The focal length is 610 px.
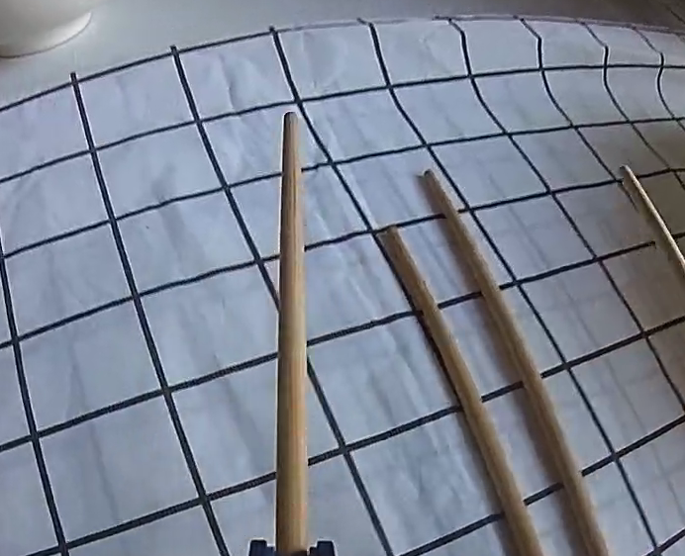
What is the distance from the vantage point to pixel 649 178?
29.8 centimetres

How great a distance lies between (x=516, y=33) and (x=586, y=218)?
115mm

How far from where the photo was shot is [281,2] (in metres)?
0.348

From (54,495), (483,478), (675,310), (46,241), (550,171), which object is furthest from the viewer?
(550,171)

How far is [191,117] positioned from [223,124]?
0.015 metres

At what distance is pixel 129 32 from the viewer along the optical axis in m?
0.316

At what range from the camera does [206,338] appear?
205mm

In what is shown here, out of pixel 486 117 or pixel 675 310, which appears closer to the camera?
pixel 675 310

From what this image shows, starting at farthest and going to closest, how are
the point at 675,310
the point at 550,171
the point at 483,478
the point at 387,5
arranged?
1. the point at 387,5
2. the point at 550,171
3. the point at 675,310
4. the point at 483,478

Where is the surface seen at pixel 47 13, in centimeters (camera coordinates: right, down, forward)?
(-14.3, -14.4, 26.4)

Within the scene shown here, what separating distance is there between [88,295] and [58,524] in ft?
0.278

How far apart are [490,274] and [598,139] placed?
0.434 feet

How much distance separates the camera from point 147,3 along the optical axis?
13.20 inches

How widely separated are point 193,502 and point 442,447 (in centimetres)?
8.4

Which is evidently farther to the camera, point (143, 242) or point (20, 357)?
point (143, 242)

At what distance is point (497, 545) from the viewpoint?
0.582ft

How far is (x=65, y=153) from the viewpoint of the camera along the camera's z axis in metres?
0.240

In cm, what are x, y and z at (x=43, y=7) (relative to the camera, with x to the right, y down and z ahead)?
(-14.3, -14.4, 25.7)

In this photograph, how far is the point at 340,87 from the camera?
283mm

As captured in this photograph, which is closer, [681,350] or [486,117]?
[681,350]

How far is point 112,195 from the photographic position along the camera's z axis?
0.235 m

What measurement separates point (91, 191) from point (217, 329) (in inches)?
3.36

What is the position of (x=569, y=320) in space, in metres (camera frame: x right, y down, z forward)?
(0.092, 0.014, 0.234)
